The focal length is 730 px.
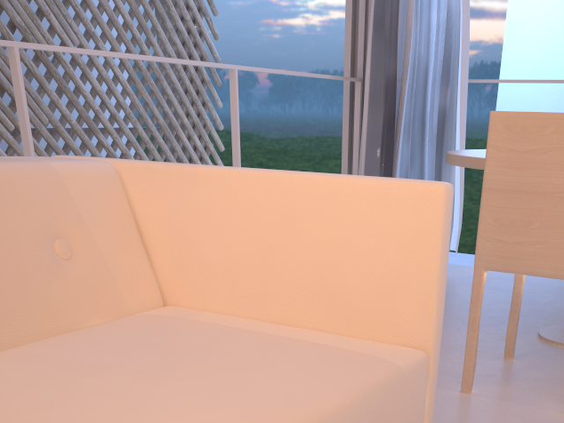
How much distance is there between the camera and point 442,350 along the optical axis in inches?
55.3

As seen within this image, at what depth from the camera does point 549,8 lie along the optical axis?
8.10 meters

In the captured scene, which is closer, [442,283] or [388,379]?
[388,379]

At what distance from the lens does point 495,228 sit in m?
1.12

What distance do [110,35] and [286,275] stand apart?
3.37m

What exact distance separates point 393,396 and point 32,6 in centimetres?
478

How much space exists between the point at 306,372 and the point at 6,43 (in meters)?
0.93

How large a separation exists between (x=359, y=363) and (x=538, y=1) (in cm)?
816

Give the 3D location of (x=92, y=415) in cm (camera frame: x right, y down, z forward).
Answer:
(-13, 13, 49)

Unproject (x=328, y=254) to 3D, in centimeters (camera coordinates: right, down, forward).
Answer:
(4, 4, 75)

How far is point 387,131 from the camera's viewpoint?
7.24 feet

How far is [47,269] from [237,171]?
0.69 feet

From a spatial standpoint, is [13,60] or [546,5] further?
[546,5]

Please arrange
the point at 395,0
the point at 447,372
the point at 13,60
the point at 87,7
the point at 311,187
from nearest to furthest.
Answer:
the point at 311,187 → the point at 447,372 → the point at 13,60 → the point at 395,0 → the point at 87,7

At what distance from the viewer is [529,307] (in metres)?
1.77

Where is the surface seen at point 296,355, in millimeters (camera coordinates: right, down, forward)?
(11, 118, 645)

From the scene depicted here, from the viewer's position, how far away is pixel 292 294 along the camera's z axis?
78 centimetres

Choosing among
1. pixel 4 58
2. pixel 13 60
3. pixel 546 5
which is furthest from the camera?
pixel 546 5

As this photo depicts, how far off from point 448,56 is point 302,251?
4.91ft

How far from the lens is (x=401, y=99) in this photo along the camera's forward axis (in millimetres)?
2223

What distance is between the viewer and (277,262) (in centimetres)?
78

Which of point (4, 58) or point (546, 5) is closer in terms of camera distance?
point (4, 58)

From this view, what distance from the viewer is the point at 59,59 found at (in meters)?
3.68
